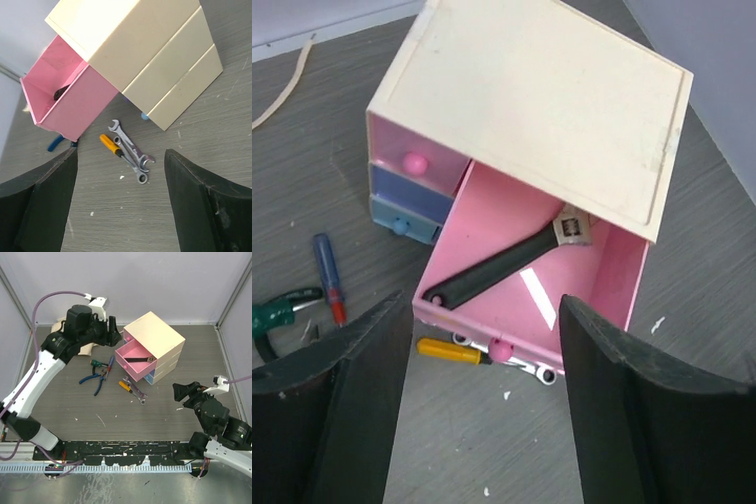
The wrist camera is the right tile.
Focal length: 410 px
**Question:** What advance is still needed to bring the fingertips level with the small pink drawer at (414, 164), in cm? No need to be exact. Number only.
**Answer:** 17

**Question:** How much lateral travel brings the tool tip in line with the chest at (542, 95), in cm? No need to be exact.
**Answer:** right 4

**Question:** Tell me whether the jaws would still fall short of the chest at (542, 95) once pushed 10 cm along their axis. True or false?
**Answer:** true

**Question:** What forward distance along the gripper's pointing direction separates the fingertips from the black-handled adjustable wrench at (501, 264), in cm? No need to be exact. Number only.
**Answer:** 13

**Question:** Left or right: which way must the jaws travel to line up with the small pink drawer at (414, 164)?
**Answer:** left

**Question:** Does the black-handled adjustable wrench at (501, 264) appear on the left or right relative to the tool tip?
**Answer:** right

